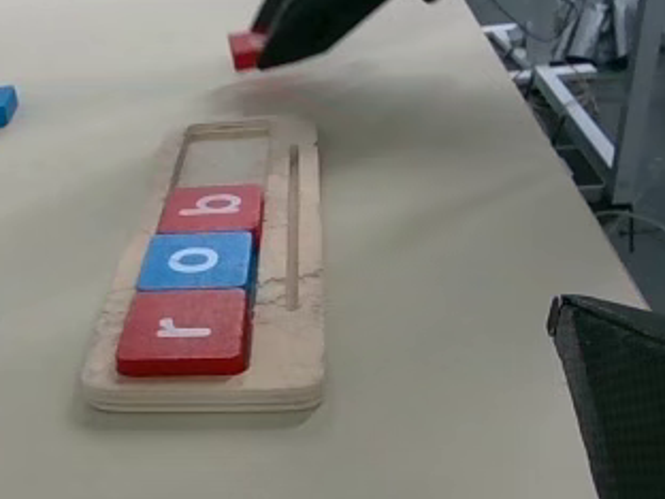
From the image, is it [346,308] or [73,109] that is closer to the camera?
[346,308]

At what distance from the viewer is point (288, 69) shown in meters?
0.413

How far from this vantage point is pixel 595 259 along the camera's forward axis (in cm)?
25.8

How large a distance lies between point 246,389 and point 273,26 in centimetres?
20.8

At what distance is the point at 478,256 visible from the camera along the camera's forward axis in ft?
0.860

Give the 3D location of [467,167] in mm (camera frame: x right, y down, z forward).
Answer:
(48, -29, 313)

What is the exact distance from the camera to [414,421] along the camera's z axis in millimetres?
203

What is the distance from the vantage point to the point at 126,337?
8.18 inches

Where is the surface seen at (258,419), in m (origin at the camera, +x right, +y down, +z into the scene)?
(-0.018, 0.041, 0.202)

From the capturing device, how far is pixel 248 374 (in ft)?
0.660

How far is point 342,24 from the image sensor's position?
14.03 inches

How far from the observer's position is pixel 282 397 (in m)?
0.198

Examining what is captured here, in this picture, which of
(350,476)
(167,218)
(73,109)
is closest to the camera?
(350,476)

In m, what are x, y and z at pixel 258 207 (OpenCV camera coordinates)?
(-0.024, -0.013, 0.268)

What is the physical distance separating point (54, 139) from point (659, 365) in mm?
313

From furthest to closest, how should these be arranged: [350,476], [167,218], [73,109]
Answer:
[73,109] → [167,218] → [350,476]

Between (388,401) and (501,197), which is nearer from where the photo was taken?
(388,401)

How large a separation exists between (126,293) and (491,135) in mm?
165

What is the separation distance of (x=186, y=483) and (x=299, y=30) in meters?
0.224

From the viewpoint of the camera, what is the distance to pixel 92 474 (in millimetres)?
189

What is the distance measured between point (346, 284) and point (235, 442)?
69 mm

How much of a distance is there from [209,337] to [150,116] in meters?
0.190

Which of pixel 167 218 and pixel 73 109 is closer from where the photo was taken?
pixel 167 218
